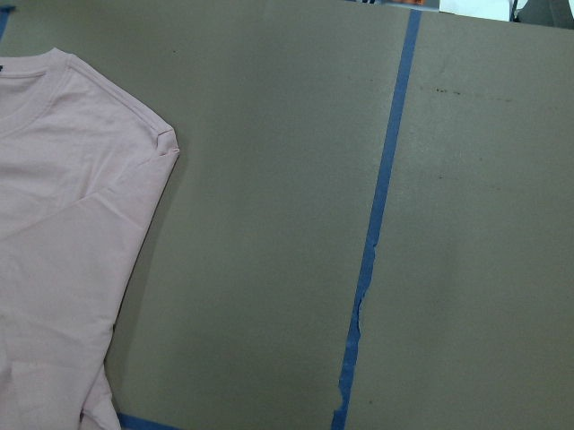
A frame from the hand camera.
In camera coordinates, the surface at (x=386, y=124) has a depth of 36.4 centimeters.
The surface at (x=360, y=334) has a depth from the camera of 32.8 centimeters.
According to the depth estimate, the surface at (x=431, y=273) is 33.4 centimeters from the camera.
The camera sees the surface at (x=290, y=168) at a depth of 36.2 centimeters.
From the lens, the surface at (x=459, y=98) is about 36.4 centimeters away.
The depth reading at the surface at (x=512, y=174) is 34.6 centimeters.
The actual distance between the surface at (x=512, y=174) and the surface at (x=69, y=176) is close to 38.6 centimeters.
